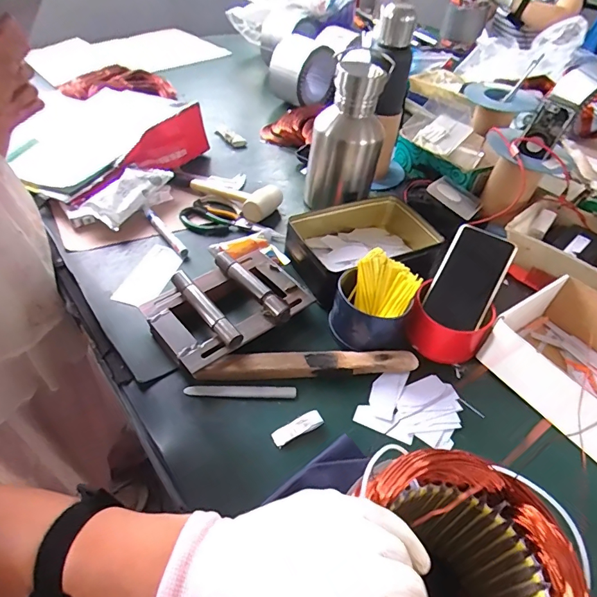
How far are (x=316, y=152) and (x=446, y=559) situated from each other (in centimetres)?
63.5

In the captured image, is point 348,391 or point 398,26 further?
point 398,26

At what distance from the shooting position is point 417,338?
550mm

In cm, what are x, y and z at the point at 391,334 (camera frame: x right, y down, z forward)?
(12.1, 4.7, 54.5)

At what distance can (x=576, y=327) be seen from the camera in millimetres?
615

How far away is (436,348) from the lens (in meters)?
0.557

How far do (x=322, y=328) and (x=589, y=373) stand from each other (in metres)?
0.368

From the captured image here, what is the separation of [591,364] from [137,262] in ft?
2.255

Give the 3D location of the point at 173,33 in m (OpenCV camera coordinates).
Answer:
(-0.413, -0.877, 1.377)

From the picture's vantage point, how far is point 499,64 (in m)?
1.371

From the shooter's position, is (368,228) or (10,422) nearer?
(10,422)

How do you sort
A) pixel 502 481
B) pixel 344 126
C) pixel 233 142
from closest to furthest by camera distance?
pixel 502 481
pixel 344 126
pixel 233 142

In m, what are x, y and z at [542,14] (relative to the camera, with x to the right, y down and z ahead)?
(0.907, -1.055, 1.547)

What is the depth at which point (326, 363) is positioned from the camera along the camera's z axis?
1.726 feet

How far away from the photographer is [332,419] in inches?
19.39

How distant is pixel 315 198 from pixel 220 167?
267mm

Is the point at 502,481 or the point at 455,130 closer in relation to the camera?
the point at 502,481

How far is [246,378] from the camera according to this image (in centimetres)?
51.0

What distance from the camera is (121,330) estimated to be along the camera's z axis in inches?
22.03

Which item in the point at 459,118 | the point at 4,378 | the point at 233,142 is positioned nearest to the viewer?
the point at 4,378

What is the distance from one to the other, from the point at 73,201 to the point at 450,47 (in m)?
1.647

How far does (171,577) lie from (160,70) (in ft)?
4.821

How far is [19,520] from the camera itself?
28.0cm
